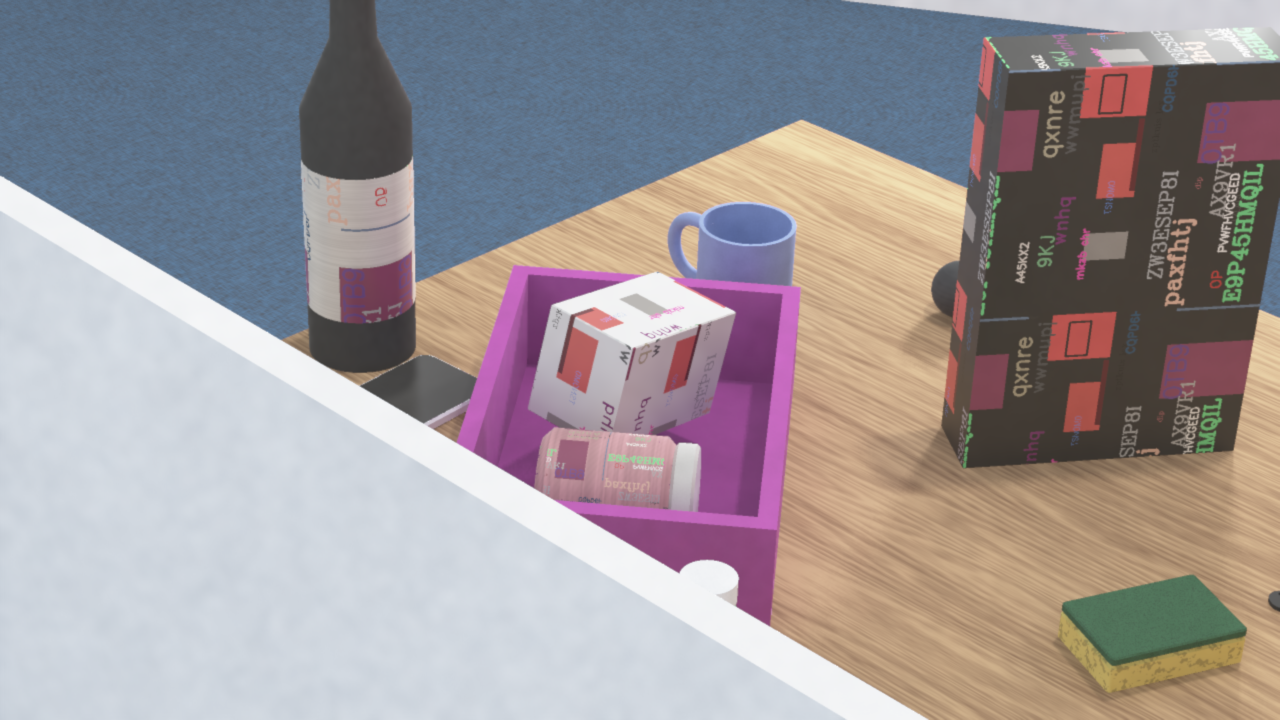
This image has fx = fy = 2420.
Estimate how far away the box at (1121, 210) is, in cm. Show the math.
True size ≈ 29.2 cm
Edges: (1094, 459), (1141, 32)
Size in the image = √((1141 - 1094)² + (459 - 32)²) = 430 px
Distance from the camera = focal length · true size / size in the image = 2420 · 29.2 / 430 = 164.3 cm
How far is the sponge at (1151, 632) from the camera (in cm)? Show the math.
True size ≈ 9.9 cm
Edges: (1070, 650), (1233, 614)
Size in the image = √((1233 - 1070)² + (650 - 614)²) = 167 px
Distance from the camera = focal length · true size / size in the image = 2420 · 9.9 / 167 = 143.5 cm
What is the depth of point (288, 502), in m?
1.028
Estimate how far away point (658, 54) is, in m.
4.319
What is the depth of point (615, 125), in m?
4.053
